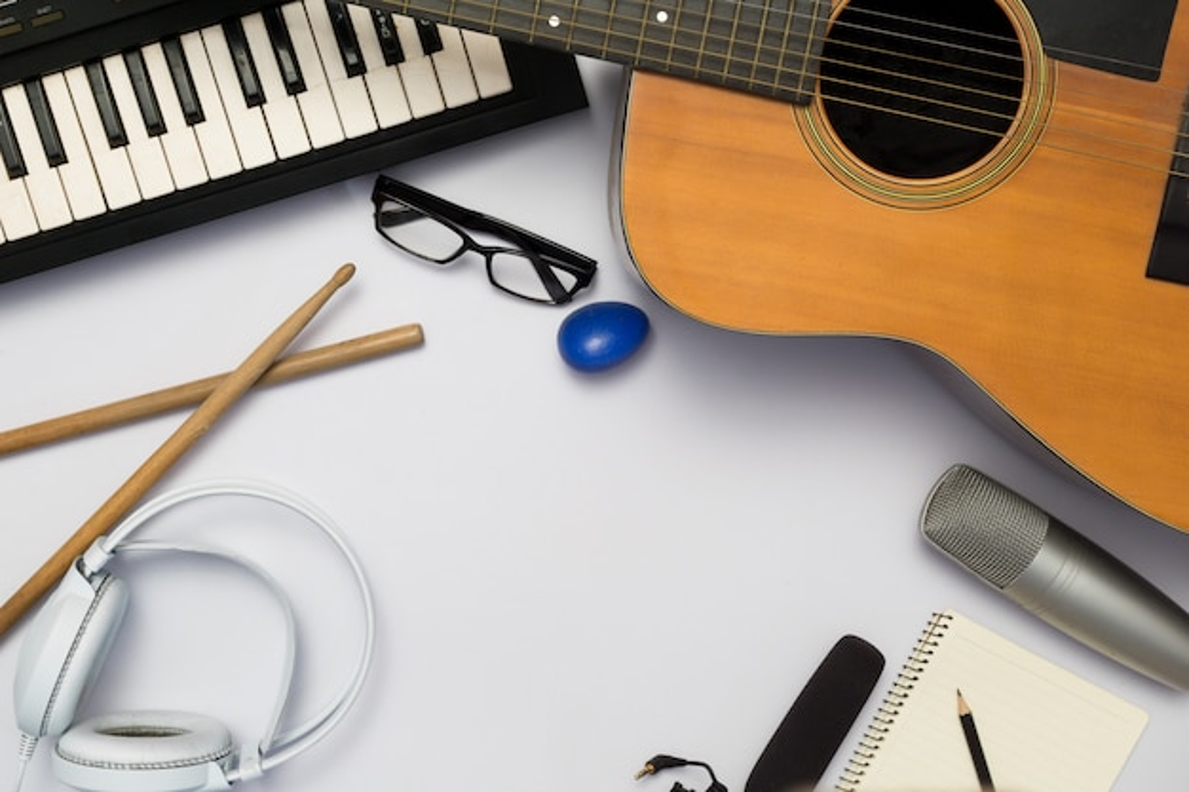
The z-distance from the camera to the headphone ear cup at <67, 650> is 106.9cm.
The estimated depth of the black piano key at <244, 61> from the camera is 108.9cm.
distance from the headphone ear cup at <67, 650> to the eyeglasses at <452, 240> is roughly 32.4cm
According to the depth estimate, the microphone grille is 114.2cm from the camera.
